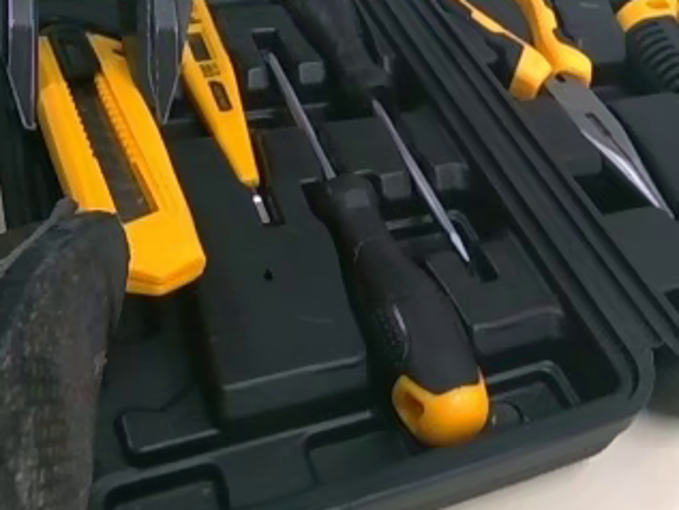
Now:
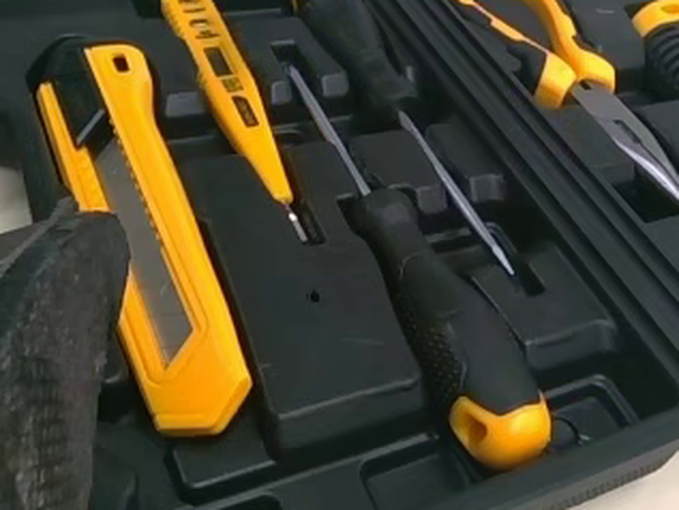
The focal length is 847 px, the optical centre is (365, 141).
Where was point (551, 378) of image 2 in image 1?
[498, 362]
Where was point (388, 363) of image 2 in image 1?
[336, 341]
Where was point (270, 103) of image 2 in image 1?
[246, 89]
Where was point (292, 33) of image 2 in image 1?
[274, 20]
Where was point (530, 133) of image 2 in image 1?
[498, 124]
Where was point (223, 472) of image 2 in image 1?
[168, 438]
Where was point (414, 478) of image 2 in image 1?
[352, 452]
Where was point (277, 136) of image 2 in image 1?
[250, 120]
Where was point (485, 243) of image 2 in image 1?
[444, 230]
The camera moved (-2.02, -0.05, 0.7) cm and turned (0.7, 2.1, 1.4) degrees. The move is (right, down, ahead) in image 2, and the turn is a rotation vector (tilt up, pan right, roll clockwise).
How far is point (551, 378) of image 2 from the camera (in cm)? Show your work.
In image 1: (498, 362)
Lens distortion: small
Corrected for the turn = (498, 362) rotated by (-0.7, -2.1, -1.4) degrees = (472, 369)
Parallax in x = 472 - 551 = -79 px
Pixels from centre = 472 - 365 = 107 px
Depth = (focal length * move right - pixels from centre * move ahead) / parallax = (847 * (-2.02) - 107 * 0.7) / (-79) = (-1710.94 - 74.9) / (-79) = -1785.84 / (-79) = 22.6 cm
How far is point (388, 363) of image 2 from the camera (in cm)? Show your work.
In image 1: (336, 341)
Lens distortion: small
Corrected for the turn = (336, 341) rotated by (-0.7, -2.1, -1.4) degrees = (310, 353)
Parallax in x = 310 - 388 = -78 px
Pixels from centre = 310 - 365 = -55 px
Depth = (focal length * move right - pixels from centre * move ahead) / parallax = (847 * (-2.02) - (-55) * 0.7) / (-78) = (-1710.94 - (-38.5)) / (-78) = -1672.44 / (-78) = 21.4 cm
